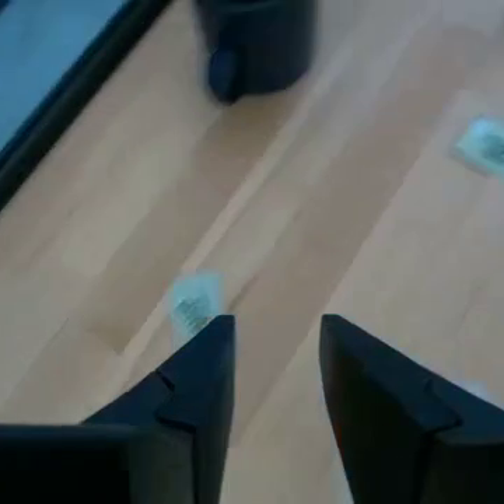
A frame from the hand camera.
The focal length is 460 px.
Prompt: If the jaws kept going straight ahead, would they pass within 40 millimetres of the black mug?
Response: no

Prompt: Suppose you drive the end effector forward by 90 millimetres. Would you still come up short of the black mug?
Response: yes

